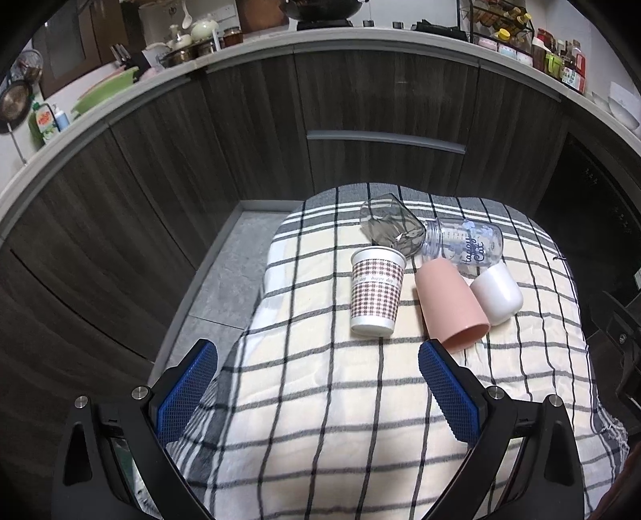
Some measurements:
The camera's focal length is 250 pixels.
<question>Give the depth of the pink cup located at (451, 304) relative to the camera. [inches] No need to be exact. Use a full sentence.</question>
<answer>The range from the camera to the pink cup located at (451, 304) is 9in.</answer>
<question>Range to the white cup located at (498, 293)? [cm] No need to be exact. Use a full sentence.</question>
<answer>The z-distance from the camera to the white cup located at (498, 293) is 25cm.</answer>
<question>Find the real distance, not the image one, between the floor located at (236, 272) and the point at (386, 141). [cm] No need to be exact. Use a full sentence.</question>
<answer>The estimated distance from the point at (386, 141) to the floor located at (236, 272) is 78cm.</answer>
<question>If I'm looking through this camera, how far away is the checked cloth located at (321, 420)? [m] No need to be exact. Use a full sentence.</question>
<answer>The checked cloth located at (321, 420) lies at roughly 0.24m from the camera.</answer>
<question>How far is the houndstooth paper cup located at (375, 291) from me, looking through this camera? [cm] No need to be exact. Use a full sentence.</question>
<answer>Seen from the camera, the houndstooth paper cup located at (375, 291) lies at a depth of 27cm.</answer>
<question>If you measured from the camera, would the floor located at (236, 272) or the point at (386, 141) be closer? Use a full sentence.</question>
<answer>Of the floor located at (236, 272) and the point at (386, 141), the camera is closer to the point at (386, 141).</answer>
